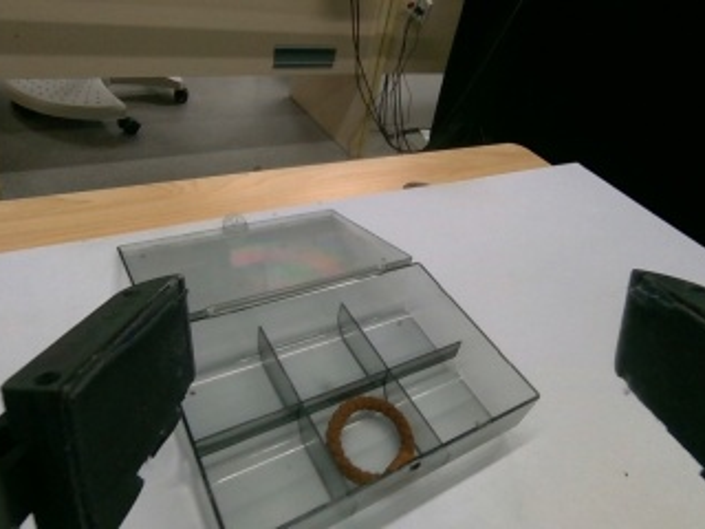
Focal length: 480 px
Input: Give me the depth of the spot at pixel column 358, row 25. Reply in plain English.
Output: 153.4 cm or so.
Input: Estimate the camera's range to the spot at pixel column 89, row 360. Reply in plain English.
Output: It's 6.3 cm away.
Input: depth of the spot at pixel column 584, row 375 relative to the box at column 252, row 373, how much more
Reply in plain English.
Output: by 5.3 cm
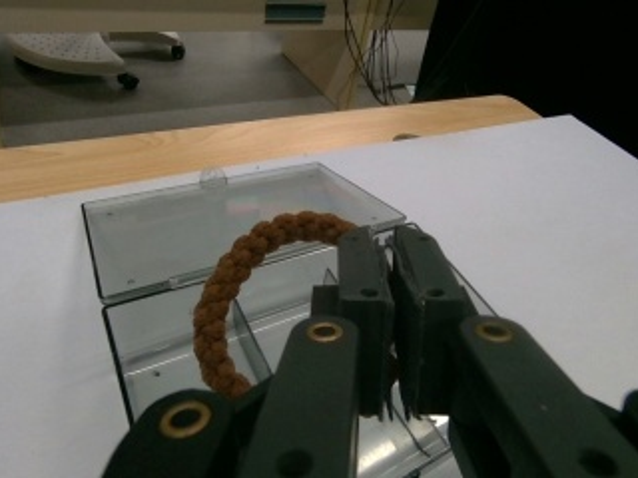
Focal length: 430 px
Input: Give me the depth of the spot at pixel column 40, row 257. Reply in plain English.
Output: 26.8 cm or so.
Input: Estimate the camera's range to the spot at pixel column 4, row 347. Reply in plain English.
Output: It's 22.5 cm away.
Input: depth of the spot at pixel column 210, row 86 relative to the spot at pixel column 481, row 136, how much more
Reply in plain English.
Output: by 128.9 cm
